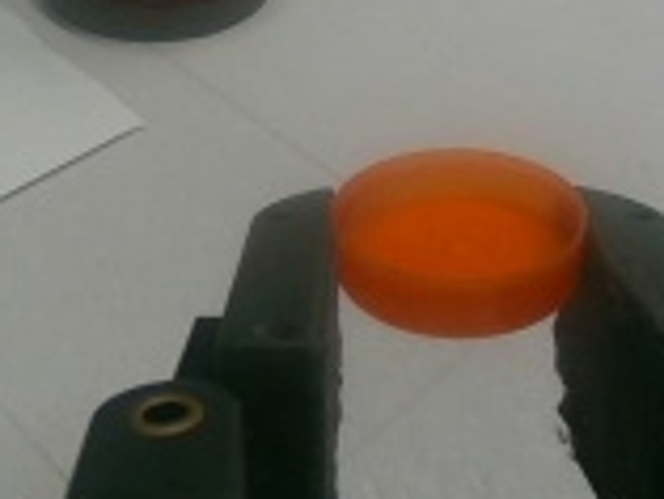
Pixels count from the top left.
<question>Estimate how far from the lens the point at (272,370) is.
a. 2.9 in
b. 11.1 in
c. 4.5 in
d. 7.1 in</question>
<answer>a</answer>
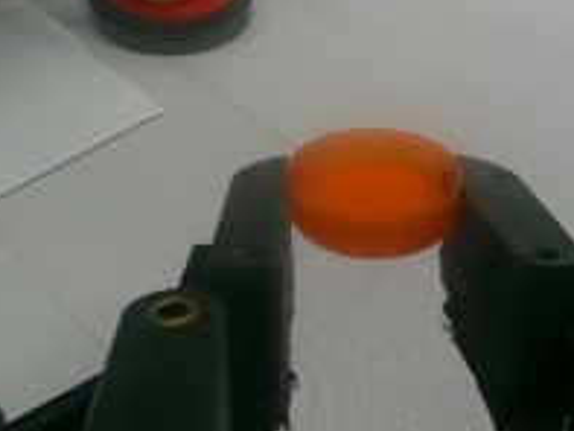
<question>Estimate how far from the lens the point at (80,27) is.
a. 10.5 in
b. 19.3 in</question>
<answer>a</answer>
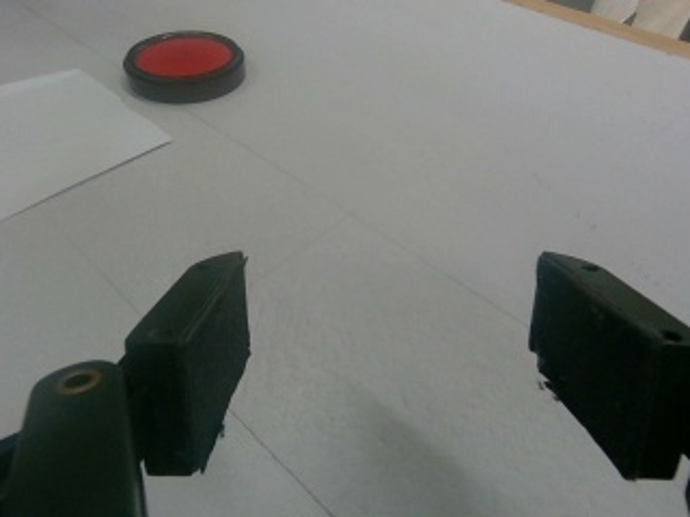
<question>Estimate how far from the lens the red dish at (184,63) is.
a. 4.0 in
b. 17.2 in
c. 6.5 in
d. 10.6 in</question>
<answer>d</answer>
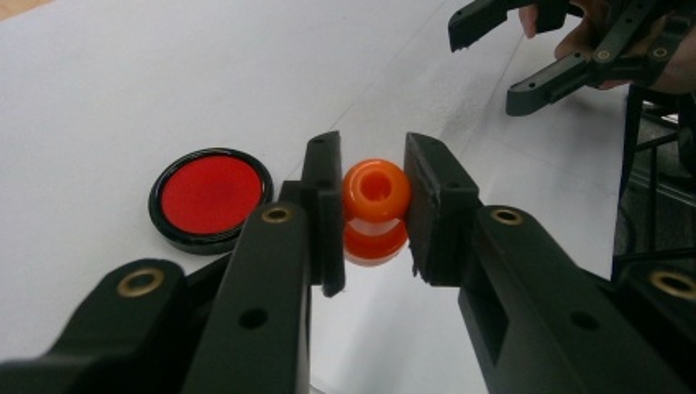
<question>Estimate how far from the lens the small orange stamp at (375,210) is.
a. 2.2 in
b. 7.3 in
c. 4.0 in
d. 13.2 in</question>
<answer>c</answer>
